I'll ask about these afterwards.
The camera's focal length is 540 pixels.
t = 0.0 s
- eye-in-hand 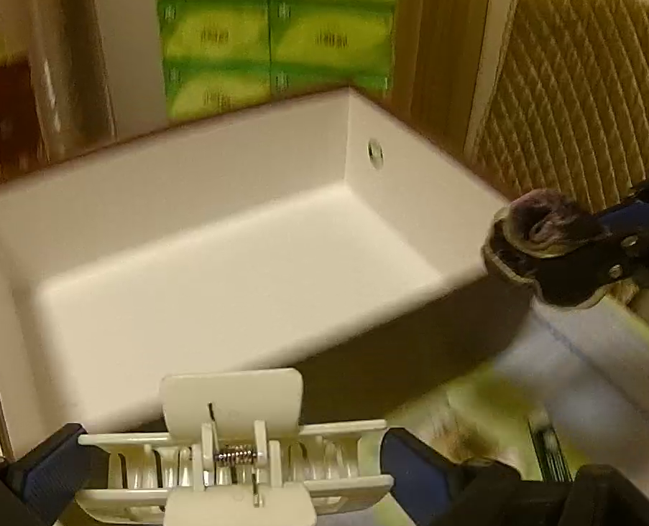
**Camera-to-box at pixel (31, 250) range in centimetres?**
38.9 cm

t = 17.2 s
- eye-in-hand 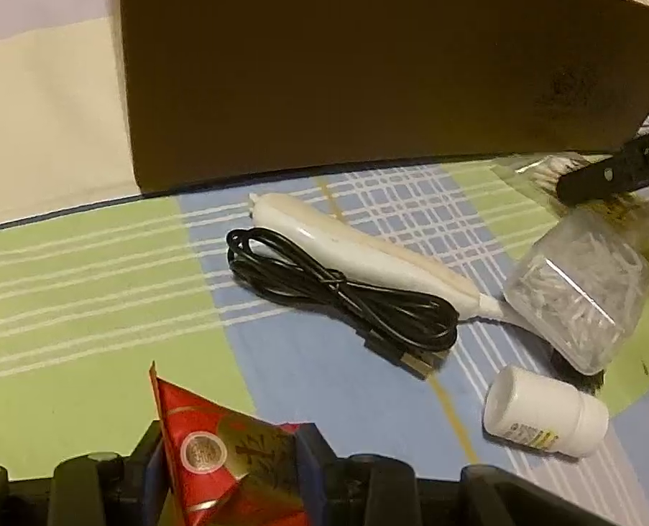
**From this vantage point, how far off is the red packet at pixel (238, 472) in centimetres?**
12.4 cm

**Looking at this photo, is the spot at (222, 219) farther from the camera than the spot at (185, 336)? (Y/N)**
Y

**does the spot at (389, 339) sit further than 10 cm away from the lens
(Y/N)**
Y

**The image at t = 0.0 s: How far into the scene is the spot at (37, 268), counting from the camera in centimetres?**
40.3 cm

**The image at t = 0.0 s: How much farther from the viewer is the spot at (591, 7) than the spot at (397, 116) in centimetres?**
28.5 cm

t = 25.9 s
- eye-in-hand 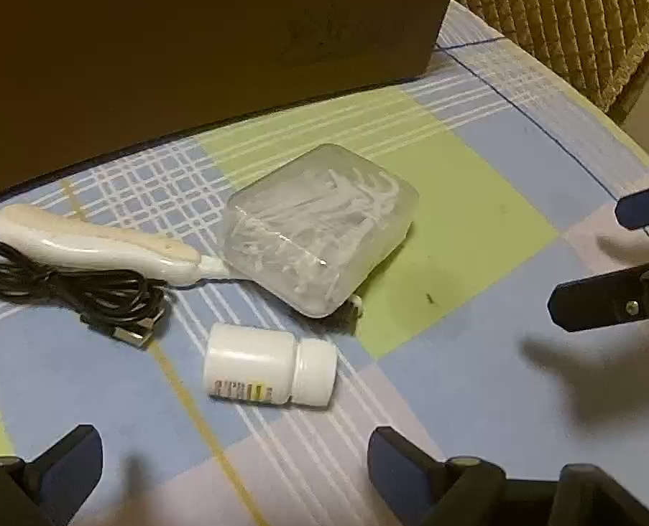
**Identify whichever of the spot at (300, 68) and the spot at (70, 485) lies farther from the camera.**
The spot at (300, 68)

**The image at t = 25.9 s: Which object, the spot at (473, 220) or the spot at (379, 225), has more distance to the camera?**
The spot at (473, 220)

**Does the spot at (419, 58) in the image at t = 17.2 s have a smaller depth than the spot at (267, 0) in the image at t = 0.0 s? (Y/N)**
Y

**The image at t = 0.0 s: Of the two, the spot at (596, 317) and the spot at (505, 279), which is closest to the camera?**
The spot at (505, 279)

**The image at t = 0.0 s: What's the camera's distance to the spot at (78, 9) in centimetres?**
120.2 cm

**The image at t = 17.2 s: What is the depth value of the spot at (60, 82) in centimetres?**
27.5 cm

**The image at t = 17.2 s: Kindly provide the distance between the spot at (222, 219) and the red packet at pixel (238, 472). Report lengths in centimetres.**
13.7 cm

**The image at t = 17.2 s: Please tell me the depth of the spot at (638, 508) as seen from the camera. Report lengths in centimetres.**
19.0 cm

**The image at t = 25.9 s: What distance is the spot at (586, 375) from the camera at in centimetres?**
24.1 cm

